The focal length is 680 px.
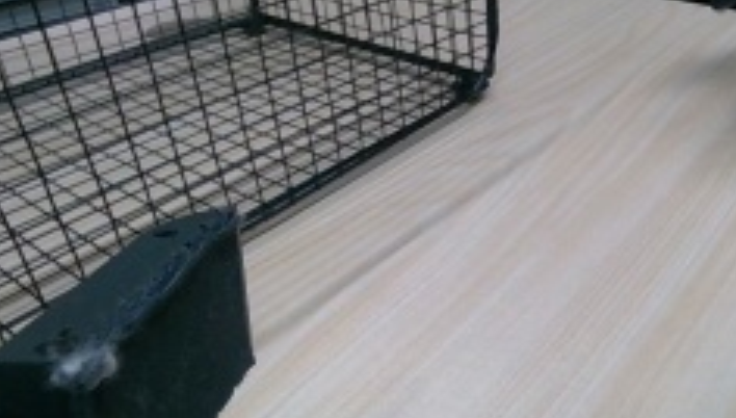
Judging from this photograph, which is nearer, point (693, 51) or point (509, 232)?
point (509, 232)

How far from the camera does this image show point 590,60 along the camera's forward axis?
0.388m

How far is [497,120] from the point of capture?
1.087 feet

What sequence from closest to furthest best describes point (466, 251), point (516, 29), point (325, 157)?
point (466, 251), point (325, 157), point (516, 29)

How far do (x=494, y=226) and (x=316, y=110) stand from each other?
0.136 meters

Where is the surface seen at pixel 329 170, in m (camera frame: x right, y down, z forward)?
(-0.015, -0.016, 0.285)

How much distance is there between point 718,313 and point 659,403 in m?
0.045

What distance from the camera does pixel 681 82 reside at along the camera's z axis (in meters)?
0.349

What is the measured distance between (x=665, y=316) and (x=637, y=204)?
0.217 ft

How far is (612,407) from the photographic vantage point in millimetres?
176

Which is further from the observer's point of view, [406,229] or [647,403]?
[406,229]

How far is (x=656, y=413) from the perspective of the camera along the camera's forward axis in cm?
17.2

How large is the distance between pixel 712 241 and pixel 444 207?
10.3 centimetres

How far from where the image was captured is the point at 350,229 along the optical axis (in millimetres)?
262

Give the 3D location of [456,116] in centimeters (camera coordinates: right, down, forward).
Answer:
(4.5, -4.7, 33.8)

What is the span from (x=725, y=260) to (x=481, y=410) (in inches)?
4.27

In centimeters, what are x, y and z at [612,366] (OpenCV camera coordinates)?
(7.1, 4.6, 18.8)

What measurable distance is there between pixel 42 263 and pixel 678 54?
0.345m

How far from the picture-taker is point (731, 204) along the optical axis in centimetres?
24.9

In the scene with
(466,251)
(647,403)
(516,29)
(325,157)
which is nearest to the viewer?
(647,403)

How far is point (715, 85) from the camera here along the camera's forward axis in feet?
1.125

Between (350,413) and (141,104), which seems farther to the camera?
(141,104)

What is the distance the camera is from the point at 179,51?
0.451 metres
